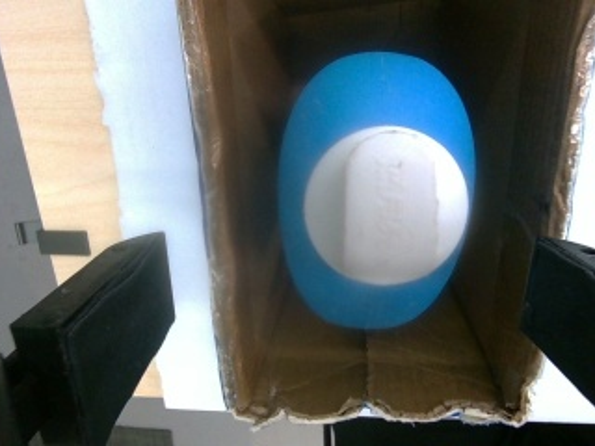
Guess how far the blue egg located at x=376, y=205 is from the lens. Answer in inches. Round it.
3 inches

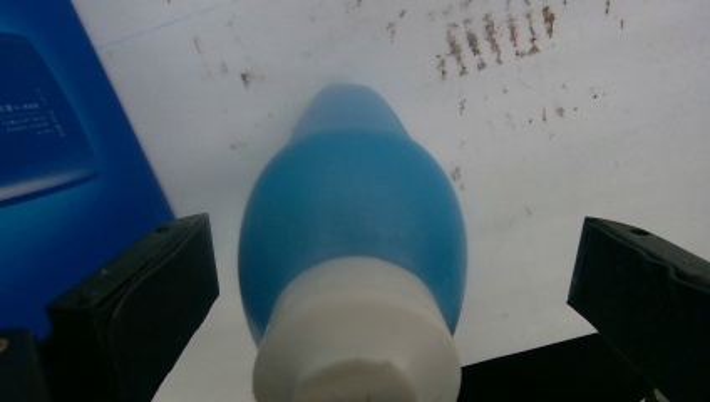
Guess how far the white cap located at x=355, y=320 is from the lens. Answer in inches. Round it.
2 inches

